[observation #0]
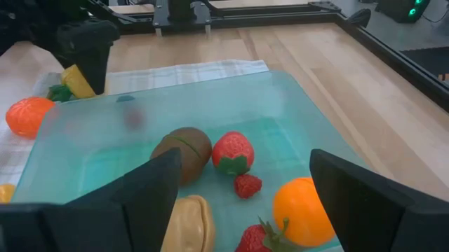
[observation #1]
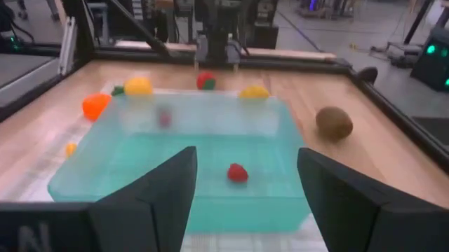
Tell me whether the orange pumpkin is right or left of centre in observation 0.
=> left
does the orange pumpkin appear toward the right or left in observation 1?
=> left
